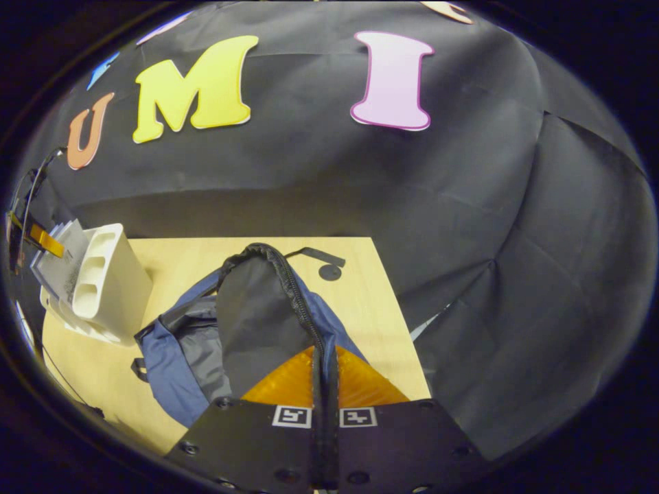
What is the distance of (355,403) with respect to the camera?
0.071 m

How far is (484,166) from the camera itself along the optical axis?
443 millimetres

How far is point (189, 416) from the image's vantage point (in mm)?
211

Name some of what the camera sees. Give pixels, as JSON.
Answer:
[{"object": "open schoolbag", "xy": [246, 322]}]

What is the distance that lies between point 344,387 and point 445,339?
0.917 meters

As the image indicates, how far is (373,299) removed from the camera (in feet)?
1.652

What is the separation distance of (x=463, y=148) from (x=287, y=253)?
21.61 inches

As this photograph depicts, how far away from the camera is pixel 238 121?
40.0cm

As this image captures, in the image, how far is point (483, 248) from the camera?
58.7 cm

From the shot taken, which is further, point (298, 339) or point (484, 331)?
point (484, 331)

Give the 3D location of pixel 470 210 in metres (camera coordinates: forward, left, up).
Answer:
(0.527, -0.384, 0.121)

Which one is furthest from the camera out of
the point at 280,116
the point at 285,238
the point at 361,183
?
the point at 285,238

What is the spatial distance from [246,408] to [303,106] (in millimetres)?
516

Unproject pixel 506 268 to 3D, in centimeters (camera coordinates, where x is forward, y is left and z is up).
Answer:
(54.3, -55.0, -5.8)

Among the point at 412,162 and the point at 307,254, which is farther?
the point at 307,254

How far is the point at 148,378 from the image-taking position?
24.4cm

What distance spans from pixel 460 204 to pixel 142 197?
0.890 m

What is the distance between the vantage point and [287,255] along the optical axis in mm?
588
